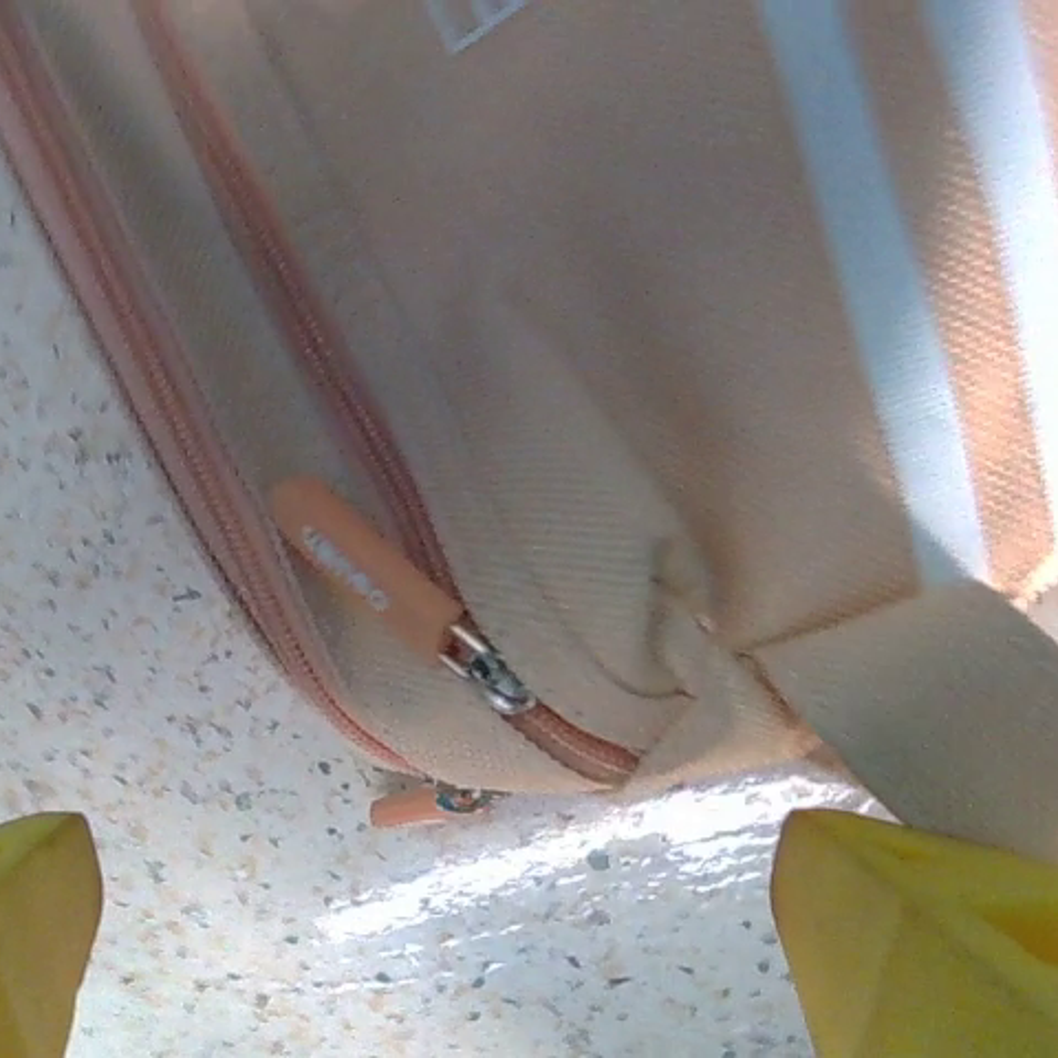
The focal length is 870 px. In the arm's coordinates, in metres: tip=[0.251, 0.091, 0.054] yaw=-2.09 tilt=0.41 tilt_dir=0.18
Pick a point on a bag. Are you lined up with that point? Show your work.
Bag: pixel (631, 369)
Spot straight below the gripper: (505, 725)
Offset right in the picture: about 0.018 m
Offset up in the picture: about 0.054 m
Picture right, in the arm's axes = (cos(yaw), sin(yaw)) = (cos(-2.09), sin(-2.09)) = (-0.496, -0.868)
Picture up, in the arm's axes = (-sin(yaw), cos(yaw)) = (0.868, -0.496)
Move = offset right * picture right + offset up * picture up = 0.018 * (-0.496, -0.868) + 0.054 * (0.868, -0.496) = (0.038, -0.042) m
Goal = tip + move = (0.251, 0.091) + (0.038, -0.042) = (0.289, 0.049) m
Distance to move = sqrt(0.038^2 + (-0.042)^2) = 0.057 m
Lined up (within 0.02 m)? 0.057 >= 0.02, so no
